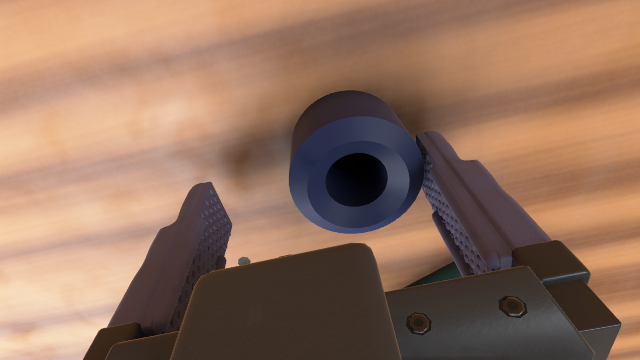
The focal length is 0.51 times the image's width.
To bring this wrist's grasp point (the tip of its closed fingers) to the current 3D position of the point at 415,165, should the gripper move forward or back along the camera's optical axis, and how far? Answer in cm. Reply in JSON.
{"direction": "back", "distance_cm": 2.7}

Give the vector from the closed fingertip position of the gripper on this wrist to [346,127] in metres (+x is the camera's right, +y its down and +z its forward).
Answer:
(0.011, -0.021, -0.035)

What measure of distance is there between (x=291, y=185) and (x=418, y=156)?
0.171ft

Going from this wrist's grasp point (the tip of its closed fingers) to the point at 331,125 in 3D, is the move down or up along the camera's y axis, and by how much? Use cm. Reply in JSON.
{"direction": "up", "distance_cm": 2.2}

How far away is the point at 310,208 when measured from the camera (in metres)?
0.138

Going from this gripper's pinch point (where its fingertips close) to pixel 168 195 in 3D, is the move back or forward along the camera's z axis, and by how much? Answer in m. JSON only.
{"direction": "forward", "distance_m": 0.020}

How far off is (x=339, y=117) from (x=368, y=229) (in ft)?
0.173

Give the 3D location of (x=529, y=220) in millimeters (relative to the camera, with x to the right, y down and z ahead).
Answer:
(58, 11, 91)

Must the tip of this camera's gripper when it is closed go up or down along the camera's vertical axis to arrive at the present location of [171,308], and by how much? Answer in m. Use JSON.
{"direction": "down", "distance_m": 0.037}

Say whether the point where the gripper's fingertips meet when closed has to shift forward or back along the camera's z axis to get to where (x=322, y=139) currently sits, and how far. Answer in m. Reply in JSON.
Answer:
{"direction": "back", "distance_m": 0.034}

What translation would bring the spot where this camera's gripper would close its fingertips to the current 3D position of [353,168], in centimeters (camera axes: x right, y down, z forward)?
(1.8, -0.7, 1.3)

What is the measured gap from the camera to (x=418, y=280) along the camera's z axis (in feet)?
0.713

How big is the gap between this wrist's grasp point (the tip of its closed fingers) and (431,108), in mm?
65

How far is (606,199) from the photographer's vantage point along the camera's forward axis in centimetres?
19.3

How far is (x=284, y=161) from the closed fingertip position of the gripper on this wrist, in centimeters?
2.4

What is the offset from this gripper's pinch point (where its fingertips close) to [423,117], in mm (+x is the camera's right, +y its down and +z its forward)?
(52, -32, 4)

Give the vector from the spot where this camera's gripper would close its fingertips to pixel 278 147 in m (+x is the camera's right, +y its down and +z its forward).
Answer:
(-0.020, -0.018, 0.008)

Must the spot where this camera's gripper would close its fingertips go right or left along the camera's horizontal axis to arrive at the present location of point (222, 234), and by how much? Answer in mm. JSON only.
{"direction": "left", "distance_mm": 44}

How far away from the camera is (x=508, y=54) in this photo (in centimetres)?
14.8

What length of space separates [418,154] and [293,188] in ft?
0.170
